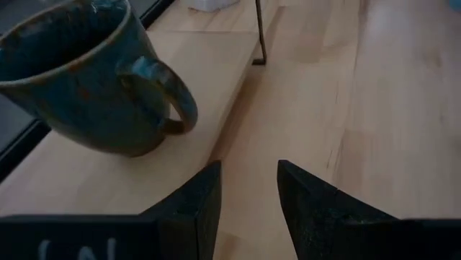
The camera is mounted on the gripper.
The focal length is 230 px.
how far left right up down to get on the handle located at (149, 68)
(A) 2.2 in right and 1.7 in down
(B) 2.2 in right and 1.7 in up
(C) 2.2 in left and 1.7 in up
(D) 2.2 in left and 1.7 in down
(C)
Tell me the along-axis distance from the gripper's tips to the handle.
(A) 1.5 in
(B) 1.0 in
(A)
